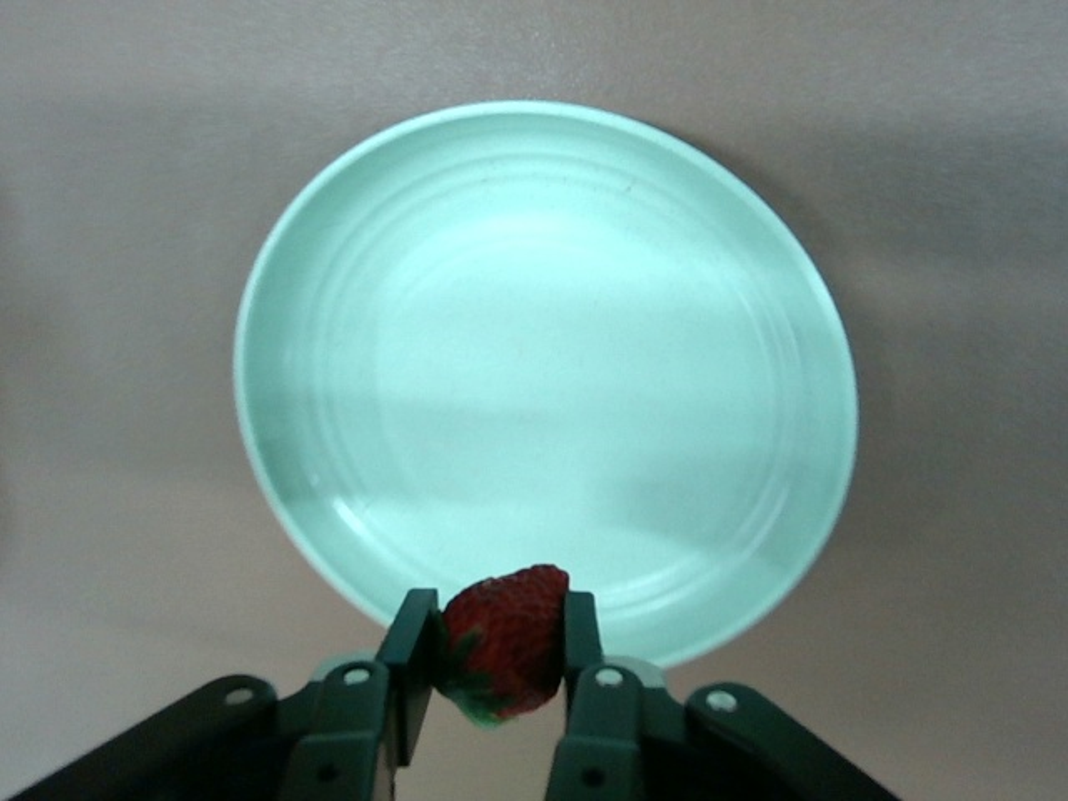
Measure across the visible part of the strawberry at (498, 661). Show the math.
True span ~ 3.1 cm
Endpoints: (495, 723), (503, 577)
Span in the image = sqrt((503 - 495)**2 + (723 - 577)**2) = 146 px
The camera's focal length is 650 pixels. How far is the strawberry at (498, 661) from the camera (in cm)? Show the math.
Depth = focal length * true span / span in the image = 650 * 3.1 / 146 = 13.8 cm
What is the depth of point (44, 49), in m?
0.213
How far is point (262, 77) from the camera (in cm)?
20.4
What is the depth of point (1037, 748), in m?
0.249
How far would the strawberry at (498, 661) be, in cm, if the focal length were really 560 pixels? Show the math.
Depth = focal length * true span / span in the image = 560 * 3.1 / 146 = 11.9 cm
